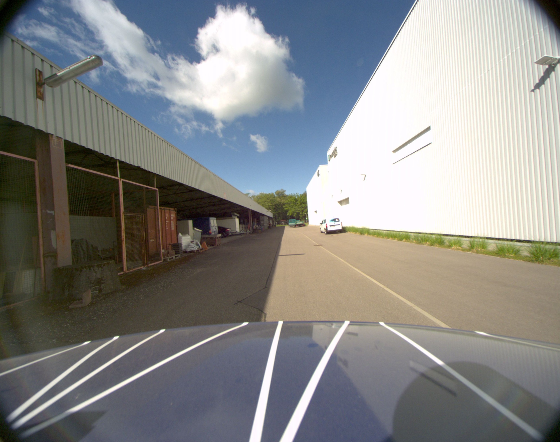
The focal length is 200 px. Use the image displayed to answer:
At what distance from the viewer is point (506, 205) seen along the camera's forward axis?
7888 mm

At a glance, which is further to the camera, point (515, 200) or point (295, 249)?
point (295, 249)

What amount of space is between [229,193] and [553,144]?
18903mm

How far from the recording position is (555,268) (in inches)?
191

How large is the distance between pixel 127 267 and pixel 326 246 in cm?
1048

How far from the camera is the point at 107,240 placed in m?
8.01

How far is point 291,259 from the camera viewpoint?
8.92 meters

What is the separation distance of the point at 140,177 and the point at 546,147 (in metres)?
19.6

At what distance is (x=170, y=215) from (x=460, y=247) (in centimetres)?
1329

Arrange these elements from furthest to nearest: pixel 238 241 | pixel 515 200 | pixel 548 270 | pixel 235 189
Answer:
pixel 235 189 → pixel 238 241 → pixel 515 200 → pixel 548 270

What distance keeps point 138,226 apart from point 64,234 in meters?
4.10

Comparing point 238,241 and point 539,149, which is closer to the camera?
point 539,149

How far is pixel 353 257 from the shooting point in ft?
29.0

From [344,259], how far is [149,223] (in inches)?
351

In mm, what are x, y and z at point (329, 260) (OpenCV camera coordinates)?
(2108, 1618, 8592)

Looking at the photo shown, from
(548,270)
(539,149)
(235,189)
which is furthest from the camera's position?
(235,189)

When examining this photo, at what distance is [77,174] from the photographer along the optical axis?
5.27 metres

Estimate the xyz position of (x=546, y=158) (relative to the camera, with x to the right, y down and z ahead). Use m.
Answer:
(8.88, -2.15, 6.58)

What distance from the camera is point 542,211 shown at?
22.3ft

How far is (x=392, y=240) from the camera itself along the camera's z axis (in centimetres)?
1217

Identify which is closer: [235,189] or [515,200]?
[515,200]

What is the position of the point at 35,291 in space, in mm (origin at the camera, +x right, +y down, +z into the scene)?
(-5749, 1592, 4608)

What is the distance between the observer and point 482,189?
8.78 m
